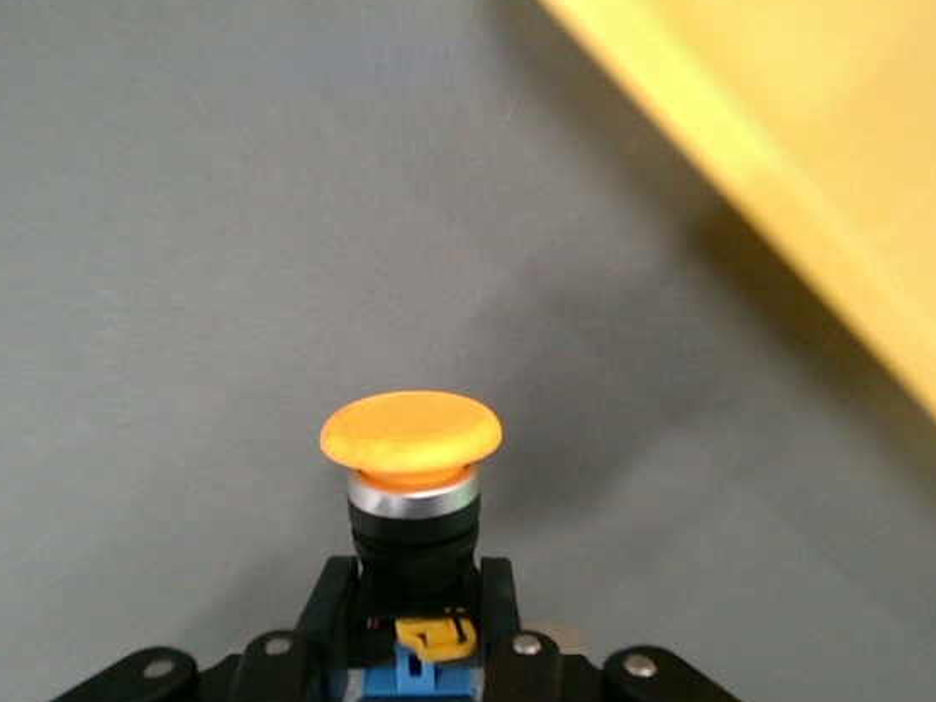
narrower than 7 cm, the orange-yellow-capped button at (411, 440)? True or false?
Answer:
True.
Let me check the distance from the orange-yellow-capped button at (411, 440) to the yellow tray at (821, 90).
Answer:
16.3 cm.
